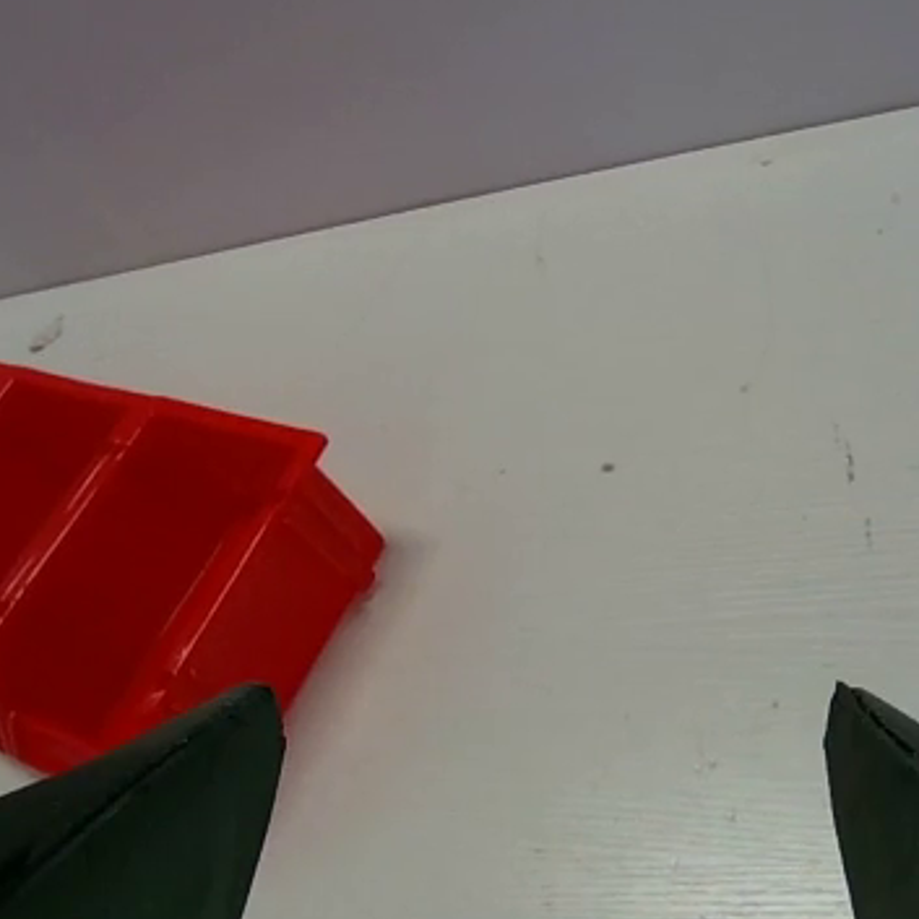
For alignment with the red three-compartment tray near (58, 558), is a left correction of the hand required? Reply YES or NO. YES.
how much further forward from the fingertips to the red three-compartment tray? 22.5 centimeters.
